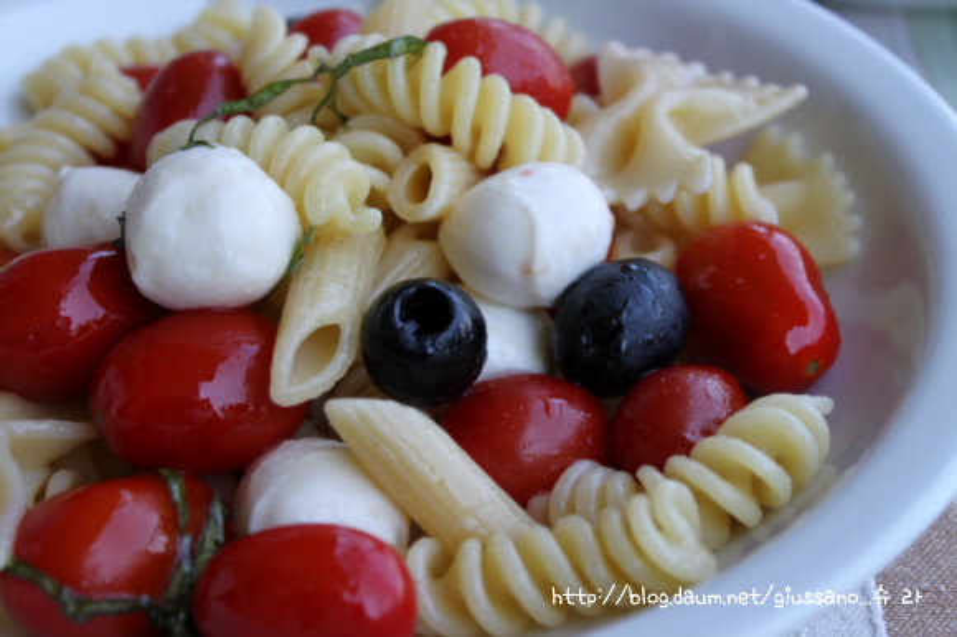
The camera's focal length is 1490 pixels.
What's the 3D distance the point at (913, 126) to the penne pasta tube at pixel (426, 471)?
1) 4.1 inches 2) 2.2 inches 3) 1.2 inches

1

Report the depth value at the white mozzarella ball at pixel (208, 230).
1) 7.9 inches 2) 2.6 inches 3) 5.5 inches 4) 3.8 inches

1

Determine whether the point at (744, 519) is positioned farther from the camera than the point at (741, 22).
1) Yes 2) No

2

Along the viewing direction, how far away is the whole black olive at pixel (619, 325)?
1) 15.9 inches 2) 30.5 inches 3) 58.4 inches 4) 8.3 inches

4

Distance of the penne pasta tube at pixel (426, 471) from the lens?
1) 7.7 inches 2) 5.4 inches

1

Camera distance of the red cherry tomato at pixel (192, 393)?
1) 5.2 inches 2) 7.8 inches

2

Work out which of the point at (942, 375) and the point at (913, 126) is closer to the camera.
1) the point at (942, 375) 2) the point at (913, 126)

1

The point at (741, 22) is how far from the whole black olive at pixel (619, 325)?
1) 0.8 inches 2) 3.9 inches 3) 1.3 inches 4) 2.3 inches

2

